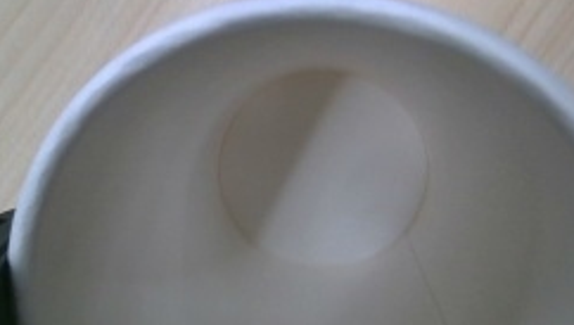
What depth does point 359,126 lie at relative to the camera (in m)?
0.138

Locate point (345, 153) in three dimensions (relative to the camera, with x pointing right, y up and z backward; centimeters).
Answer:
(1.5, 0.2, -14.2)

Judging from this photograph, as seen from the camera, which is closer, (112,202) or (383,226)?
(112,202)

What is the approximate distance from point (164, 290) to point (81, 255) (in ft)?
0.080

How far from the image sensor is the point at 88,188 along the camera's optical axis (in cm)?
7.7

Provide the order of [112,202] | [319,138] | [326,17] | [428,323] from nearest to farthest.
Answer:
[326,17]
[112,202]
[428,323]
[319,138]

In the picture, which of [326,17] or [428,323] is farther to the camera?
[428,323]

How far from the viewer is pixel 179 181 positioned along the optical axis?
0.369ft

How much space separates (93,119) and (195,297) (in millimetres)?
57

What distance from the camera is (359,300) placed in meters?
0.131

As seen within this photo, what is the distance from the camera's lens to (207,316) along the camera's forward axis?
109 mm

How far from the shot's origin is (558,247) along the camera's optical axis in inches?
3.14

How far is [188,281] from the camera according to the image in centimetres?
11.1

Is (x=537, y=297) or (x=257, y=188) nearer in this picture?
(x=537, y=297)

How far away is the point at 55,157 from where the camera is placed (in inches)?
2.55

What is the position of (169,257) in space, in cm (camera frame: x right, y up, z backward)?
(-2.5, -2.0, -10.7)

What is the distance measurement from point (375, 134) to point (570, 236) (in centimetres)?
6.6

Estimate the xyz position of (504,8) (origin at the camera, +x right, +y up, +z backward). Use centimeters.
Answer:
(6.6, 4.7, -16.8)

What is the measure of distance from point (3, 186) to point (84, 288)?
0.369 ft

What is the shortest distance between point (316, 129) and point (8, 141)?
10.9 centimetres

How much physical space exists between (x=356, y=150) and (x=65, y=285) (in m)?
0.086

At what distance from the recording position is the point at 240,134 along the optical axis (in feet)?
0.475

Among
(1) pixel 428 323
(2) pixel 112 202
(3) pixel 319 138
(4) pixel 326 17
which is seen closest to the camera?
(4) pixel 326 17
